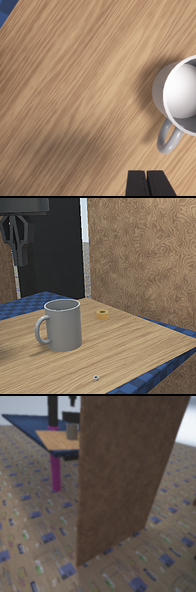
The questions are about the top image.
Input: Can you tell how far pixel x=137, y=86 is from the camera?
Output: Approx. 0.307 m
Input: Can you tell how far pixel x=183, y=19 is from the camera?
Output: Approx. 0.293 m
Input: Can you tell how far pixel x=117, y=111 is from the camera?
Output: Approx. 0.313 m
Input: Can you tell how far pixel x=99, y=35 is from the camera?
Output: Approx. 0.308 m
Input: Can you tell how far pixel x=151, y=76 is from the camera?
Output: Approx. 0.304 m
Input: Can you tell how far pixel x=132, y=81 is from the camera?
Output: Approx. 0.308 m
